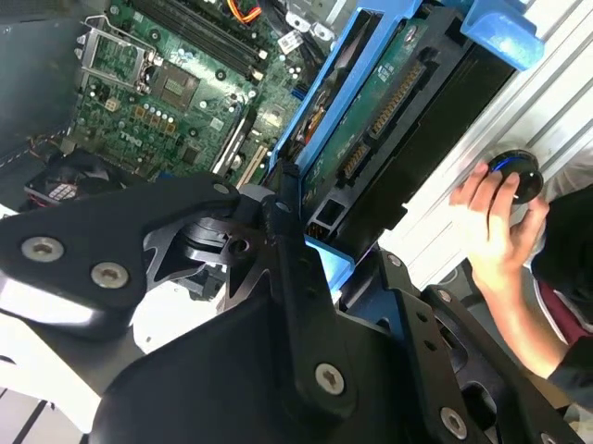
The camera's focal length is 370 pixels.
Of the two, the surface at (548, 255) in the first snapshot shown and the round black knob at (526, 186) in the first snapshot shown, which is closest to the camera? the round black knob at (526, 186) in the first snapshot shown
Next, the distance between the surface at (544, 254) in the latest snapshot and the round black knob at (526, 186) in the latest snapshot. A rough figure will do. 441 millimeters
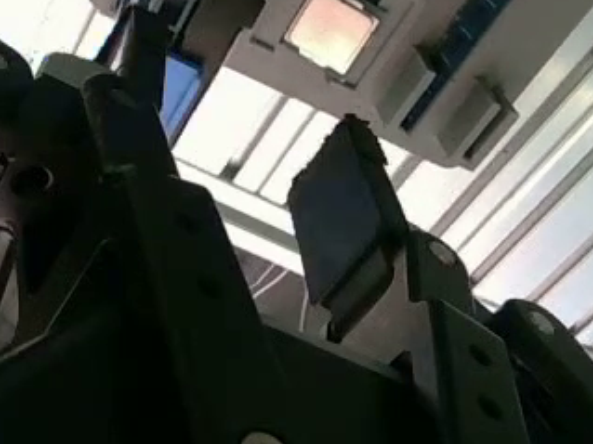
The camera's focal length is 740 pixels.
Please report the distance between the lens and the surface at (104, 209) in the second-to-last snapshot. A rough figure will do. 80 millimeters
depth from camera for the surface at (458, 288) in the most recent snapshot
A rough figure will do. 120 millimeters
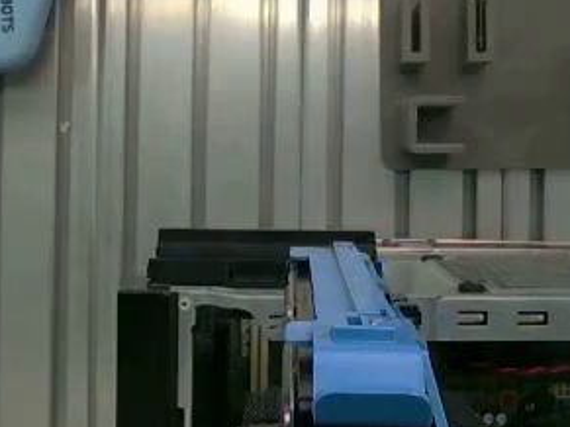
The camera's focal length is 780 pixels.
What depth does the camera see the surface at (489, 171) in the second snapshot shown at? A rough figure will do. 405 millimeters
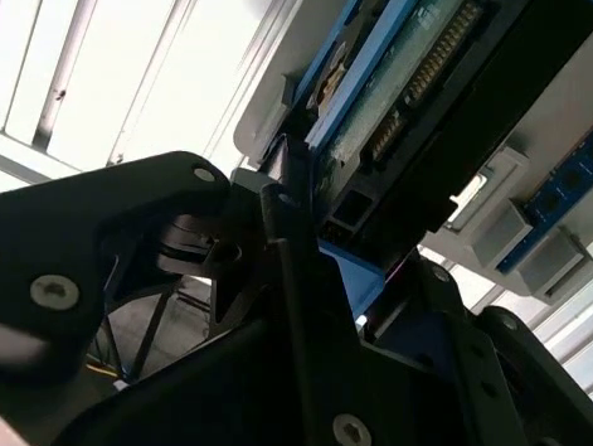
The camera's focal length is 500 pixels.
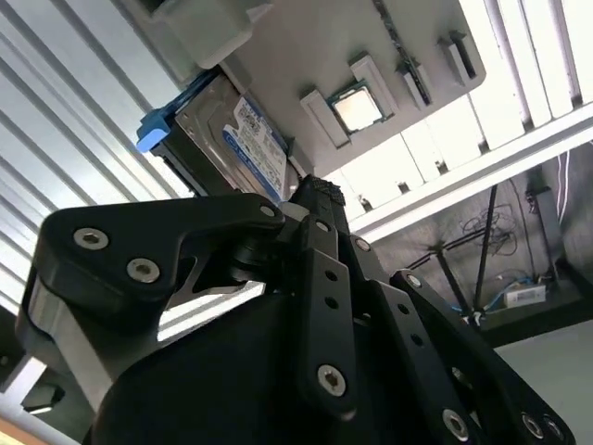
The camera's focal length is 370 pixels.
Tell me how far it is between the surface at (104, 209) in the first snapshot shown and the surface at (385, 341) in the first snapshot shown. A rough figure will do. 72 millimeters
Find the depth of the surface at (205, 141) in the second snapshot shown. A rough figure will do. 375 millimeters
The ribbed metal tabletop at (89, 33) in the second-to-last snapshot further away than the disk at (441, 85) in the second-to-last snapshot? yes
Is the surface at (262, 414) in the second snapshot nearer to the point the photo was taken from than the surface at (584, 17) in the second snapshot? yes
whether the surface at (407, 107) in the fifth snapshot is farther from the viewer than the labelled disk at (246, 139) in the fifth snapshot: yes
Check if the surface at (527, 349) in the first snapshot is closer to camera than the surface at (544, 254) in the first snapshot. yes
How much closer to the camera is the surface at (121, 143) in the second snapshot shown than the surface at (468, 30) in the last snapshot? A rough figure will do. 179 millimeters
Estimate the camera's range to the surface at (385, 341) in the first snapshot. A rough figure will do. 89 millimeters
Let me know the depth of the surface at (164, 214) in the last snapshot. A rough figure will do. 89 millimeters
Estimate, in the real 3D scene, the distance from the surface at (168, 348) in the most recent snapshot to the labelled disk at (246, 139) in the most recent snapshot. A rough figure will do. 190 millimeters
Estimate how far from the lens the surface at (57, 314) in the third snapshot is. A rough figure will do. 464 millimeters
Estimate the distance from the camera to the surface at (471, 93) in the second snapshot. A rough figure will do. 359 millimeters
